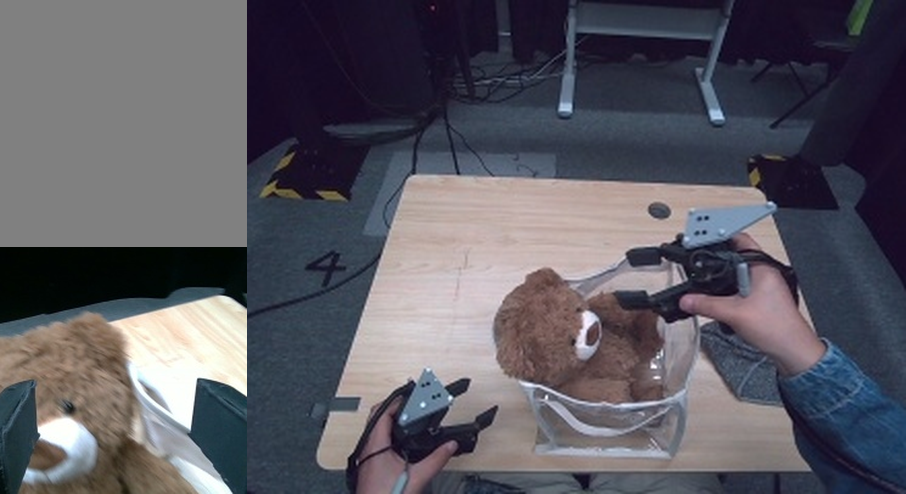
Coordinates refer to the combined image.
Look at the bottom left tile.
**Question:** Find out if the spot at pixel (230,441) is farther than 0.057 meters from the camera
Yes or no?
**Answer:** Yes

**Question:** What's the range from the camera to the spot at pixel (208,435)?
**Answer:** 0.096 meters

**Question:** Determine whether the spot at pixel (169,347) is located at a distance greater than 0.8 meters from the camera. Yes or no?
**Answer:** No

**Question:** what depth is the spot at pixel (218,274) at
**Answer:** 1.659 meters

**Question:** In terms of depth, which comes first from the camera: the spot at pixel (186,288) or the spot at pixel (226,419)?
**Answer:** The spot at pixel (226,419)

